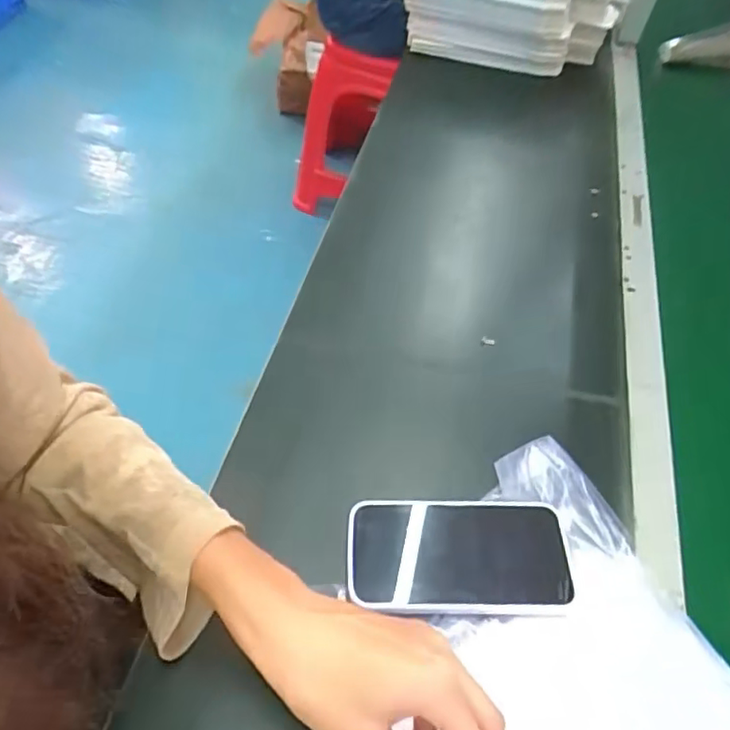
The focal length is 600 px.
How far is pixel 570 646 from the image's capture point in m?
0.387

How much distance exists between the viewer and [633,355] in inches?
20.63

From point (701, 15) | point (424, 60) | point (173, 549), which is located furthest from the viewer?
point (701, 15)

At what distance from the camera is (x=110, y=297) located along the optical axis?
76.56 inches

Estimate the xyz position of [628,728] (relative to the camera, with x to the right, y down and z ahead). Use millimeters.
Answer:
(155, 214, 362)

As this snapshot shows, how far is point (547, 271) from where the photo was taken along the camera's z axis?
0.650m

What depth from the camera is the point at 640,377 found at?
51.0 cm

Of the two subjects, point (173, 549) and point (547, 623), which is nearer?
point (173, 549)

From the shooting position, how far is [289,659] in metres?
0.287

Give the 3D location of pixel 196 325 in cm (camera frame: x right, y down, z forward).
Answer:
(-54.9, -12.9, 193.7)

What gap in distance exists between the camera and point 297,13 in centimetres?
181.7

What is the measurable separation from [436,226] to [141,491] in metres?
0.503

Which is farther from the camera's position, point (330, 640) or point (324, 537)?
point (324, 537)

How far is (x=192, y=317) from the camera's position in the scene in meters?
1.935

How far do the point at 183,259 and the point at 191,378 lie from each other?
0.393m

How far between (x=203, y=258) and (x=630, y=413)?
160.4cm

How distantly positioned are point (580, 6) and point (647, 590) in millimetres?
718

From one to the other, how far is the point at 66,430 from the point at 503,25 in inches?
28.45

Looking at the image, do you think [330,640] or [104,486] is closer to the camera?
[330,640]

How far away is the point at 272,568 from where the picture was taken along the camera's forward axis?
0.327 meters

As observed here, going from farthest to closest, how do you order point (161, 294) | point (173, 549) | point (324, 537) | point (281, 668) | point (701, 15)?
point (161, 294) → point (701, 15) → point (324, 537) → point (173, 549) → point (281, 668)

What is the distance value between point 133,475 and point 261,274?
151.4cm

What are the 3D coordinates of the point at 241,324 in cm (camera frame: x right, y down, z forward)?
(-39.5, -12.9, 189.5)
